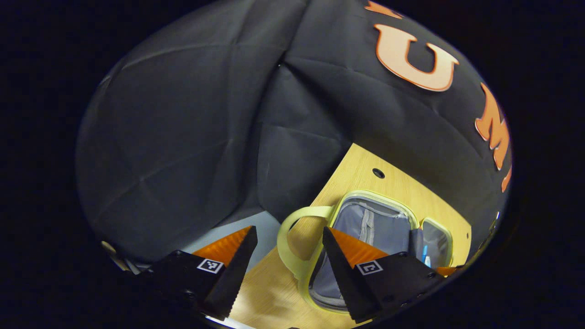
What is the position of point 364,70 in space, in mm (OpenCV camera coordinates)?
(246, -376, 343)

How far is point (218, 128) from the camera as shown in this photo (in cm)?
45.8

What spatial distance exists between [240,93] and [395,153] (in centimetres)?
64.9

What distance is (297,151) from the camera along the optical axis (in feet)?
2.220

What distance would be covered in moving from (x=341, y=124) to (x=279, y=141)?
29.5cm

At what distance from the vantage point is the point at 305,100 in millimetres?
517

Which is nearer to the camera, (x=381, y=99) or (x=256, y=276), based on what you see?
(x=256, y=276)

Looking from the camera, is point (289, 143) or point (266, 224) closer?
point (289, 143)

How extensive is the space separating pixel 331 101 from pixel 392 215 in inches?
18.70

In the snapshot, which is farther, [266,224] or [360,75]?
[266,224]

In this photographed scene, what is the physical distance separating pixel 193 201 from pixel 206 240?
454 millimetres

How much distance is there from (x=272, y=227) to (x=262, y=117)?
800mm

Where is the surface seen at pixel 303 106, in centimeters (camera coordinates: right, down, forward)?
(4.4, -27.8, 53.6)

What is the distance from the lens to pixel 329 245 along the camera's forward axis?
0.115m

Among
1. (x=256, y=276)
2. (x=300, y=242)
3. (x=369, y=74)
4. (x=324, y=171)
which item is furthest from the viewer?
(x=324, y=171)

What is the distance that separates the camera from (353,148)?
0.552 metres

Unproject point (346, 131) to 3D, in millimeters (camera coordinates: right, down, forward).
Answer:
(219, -168, 545)

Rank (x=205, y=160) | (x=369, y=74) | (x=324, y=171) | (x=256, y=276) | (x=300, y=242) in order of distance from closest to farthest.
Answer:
(x=256, y=276) < (x=300, y=242) < (x=369, y=74) < (x=205, y=160) < (x=324, y=171)

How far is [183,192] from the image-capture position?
476mm

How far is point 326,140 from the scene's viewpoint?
60.2 centimetres

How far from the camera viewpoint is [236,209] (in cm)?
89.1

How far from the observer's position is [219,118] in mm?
433

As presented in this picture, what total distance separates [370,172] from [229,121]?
537mm
